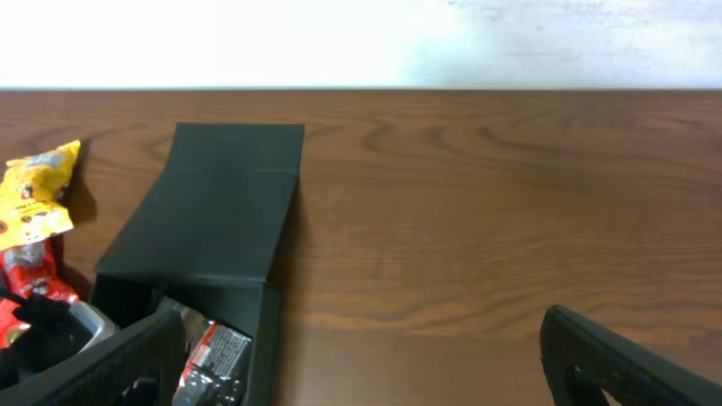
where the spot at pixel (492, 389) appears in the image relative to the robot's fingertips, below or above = below
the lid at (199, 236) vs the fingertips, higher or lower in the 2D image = higher
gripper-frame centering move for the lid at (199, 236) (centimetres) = left 19.4, down 15.1
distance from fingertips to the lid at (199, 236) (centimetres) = 39.6
